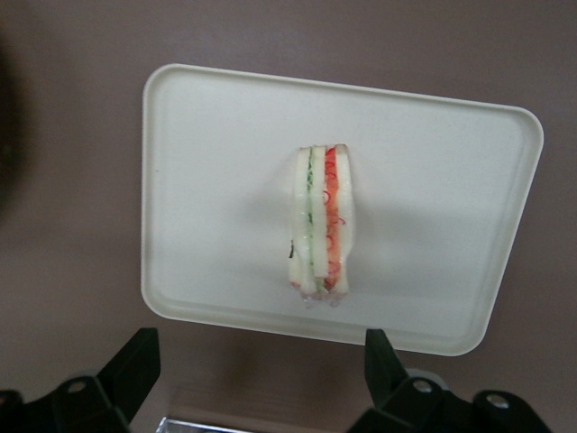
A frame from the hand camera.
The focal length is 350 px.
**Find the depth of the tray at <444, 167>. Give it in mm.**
Roughly 342 mm.

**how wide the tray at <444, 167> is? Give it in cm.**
Roughly 26.9 cm.

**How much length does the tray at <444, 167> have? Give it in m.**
Roughly 0.386 m.

